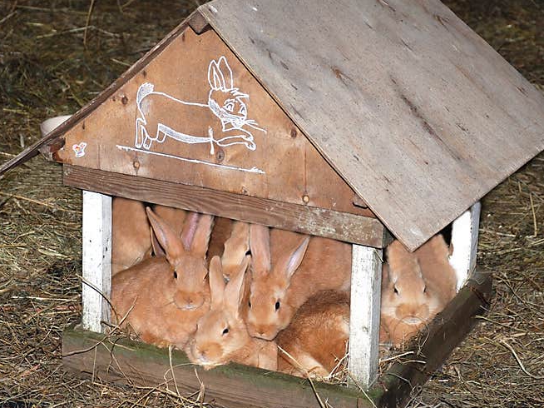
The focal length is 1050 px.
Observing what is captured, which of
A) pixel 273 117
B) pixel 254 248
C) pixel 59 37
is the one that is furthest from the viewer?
pixel 59 37

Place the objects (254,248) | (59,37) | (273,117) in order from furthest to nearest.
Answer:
(59,37) → (254,248) → (273,117)

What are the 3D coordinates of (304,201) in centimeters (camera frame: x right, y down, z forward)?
(10, -1, 323)

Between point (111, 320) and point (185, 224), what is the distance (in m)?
0.48

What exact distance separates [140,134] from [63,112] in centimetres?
284

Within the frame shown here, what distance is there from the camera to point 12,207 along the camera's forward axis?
5118 millimetres

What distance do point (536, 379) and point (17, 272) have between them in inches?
88.2

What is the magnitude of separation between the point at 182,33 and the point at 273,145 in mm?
441

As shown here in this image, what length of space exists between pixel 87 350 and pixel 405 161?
1378 mm

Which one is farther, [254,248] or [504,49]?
[504,49]

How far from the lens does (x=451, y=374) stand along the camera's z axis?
3920 mm

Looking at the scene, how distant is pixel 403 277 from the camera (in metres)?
3.93

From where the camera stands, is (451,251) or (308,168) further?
(451,251)

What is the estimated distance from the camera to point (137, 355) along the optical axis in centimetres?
371

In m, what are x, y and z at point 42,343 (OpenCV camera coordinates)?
(-0.88, 0.54, 4.04)

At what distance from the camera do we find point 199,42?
3207 millimetres

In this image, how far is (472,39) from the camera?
4.10 meters

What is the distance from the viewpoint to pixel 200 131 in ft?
10.8

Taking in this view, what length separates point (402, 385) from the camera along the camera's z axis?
357 cm

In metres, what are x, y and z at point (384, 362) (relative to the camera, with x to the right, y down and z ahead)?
(0.40, 0.56, 3.68)

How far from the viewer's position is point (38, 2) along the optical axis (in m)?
7.40

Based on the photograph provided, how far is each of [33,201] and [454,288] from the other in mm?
2153
